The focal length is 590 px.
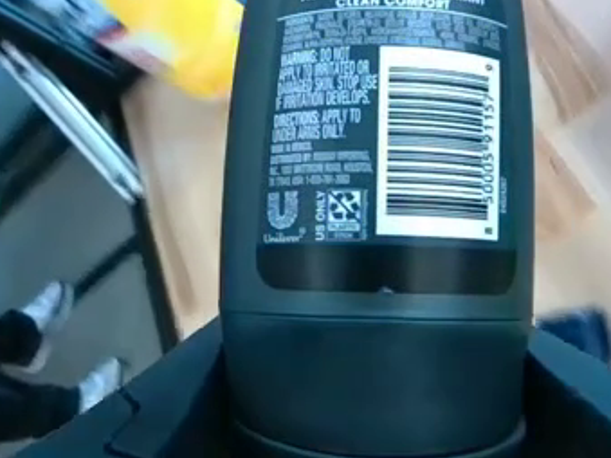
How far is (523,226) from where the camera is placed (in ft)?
0.259

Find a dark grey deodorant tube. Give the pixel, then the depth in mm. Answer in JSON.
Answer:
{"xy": [384, 159], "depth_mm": 73}

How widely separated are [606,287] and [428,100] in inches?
9.15

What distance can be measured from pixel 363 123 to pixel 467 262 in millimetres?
22

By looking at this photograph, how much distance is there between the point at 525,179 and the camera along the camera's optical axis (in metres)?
0.080

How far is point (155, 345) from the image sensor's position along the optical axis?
43.2 centimetres

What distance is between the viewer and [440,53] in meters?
0.075

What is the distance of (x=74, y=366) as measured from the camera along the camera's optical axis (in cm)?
176.1

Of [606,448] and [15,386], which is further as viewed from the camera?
[15,386]

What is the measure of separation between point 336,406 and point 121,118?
51.6cm

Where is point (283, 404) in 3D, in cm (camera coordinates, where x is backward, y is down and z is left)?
(-7.5, 2.3, 0.3)

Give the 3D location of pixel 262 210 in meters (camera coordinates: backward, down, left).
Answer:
(-0.078, -0.002, 0.006)

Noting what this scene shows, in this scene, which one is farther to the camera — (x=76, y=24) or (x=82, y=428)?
(x=76, y=24)

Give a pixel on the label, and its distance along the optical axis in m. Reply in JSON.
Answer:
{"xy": [328, 123], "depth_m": 0.075}

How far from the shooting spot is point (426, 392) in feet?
0.234

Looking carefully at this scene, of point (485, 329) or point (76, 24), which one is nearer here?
point (485, 329)

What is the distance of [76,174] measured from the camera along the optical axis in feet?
1.841

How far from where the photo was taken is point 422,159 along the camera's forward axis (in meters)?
0.073
